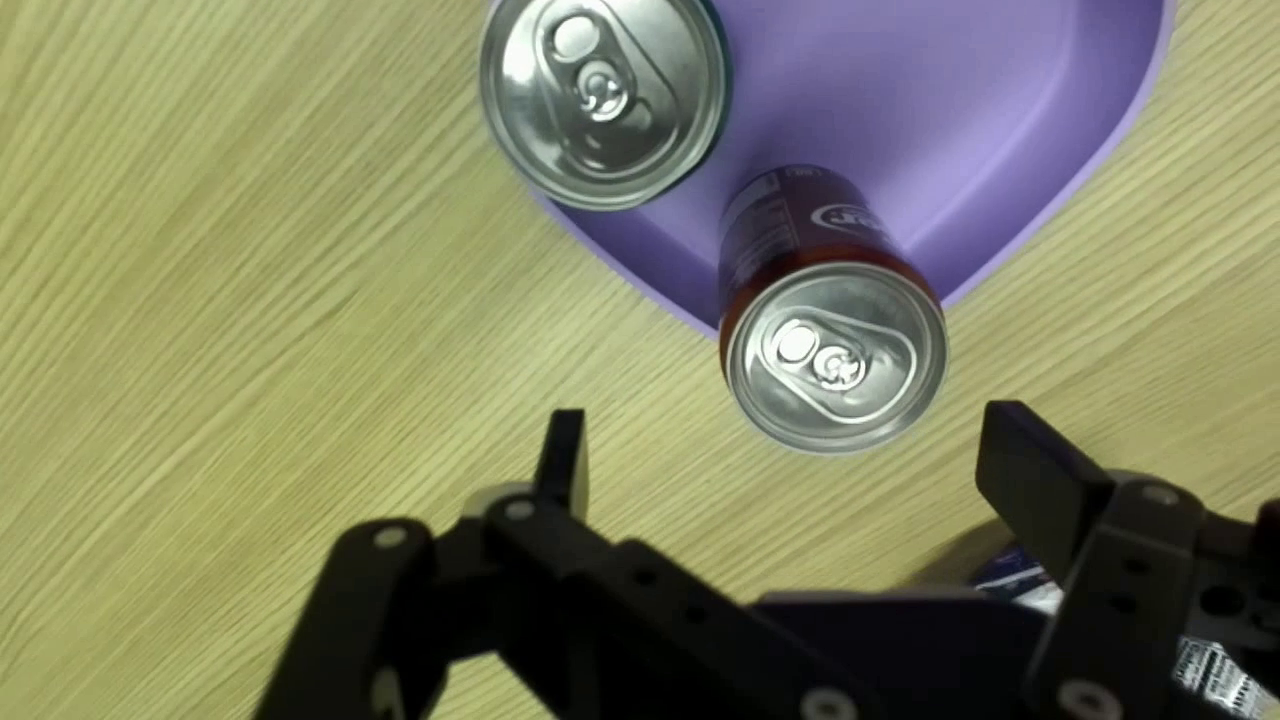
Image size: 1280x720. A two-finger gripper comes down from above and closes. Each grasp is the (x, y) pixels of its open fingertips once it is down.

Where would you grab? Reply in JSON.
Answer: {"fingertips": [[691, 357], [953, 262]]}

